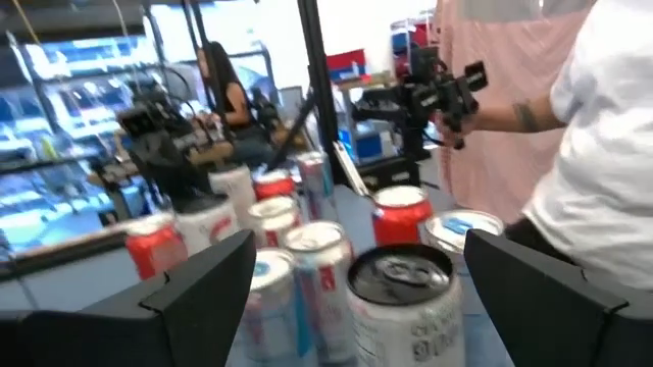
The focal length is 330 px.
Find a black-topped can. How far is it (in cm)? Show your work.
Location: (404, 294)
Edges: (350, 308), (460, 304)
Size in the image = √((460 - 350)² + (308 - 304)²) = 110 px
True size ≈ 5.3 cm
Depth = focal length × true size / size in the image = 330 × 5.3 / 110 = 15.9 cm
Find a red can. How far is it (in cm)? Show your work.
Location: (402, 204)
Edges: (373, 217), (432, 212)
Size in the image = √((432 - 373)² + (217 - 212)²) = 59 px
True size ≈ 6.3 cm
Depth = focal length × true size / size in the image = 330 × 6.3 / 59 = 35.2 cm
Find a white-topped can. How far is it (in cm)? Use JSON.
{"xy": [318, 244], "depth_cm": 28.6}
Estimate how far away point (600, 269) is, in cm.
48.7
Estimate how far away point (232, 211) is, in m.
0.371
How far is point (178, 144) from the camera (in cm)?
55.5
